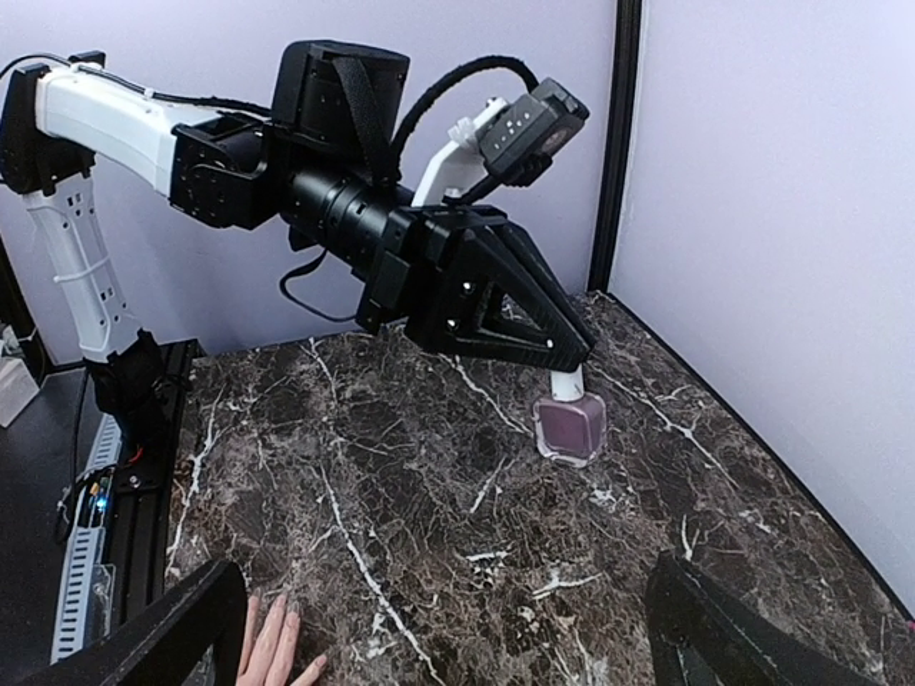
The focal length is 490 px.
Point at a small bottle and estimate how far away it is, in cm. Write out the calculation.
Position in the image: (569, 420)
Edges: (533, 417), (605, 417)
Size in pixels = 605 - 533 = 72 px
Physical size ≈ 3.7 cm
Depth = focal length · physical size / size in pixels = 490 · 3.7 / 72 = 25.2 cm
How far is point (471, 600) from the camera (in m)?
0.395
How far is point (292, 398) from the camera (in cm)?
62.0
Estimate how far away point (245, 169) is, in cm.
26.7
